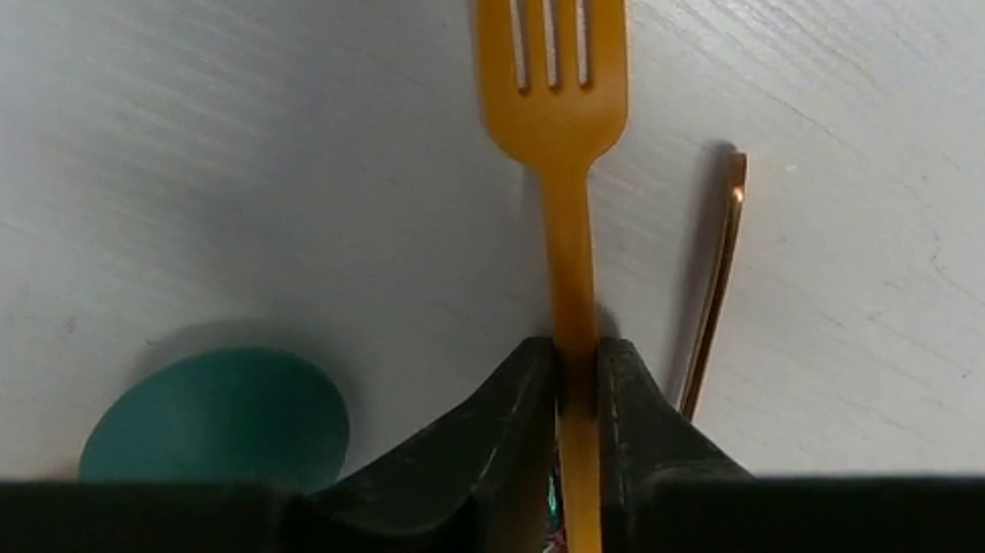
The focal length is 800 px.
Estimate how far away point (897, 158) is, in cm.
14.1
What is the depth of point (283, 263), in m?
0.132
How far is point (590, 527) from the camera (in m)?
0.163
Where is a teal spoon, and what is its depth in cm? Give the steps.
Position in the image: (227, 414)
Endpoints: (108, 411), (348, 422)
Size in the image = √((348 - 108)² + (422 - 411)²) = 240 px
Actual size ≈ 3.8 cm
Distance = focal length × actual size / size in the image = 800 × 3.8 / 240 = 12.7 cm
